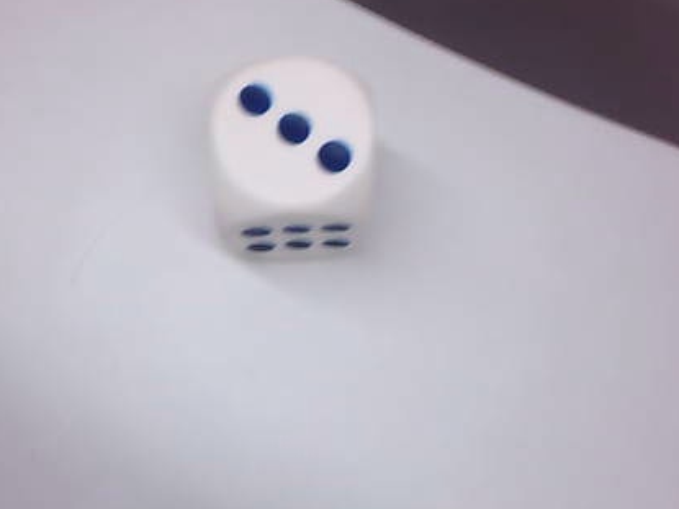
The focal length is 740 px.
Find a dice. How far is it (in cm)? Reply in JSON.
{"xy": [295, 157], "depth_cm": 36.0}
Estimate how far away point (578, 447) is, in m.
0.407
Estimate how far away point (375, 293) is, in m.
0.427
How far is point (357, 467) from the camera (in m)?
0.399
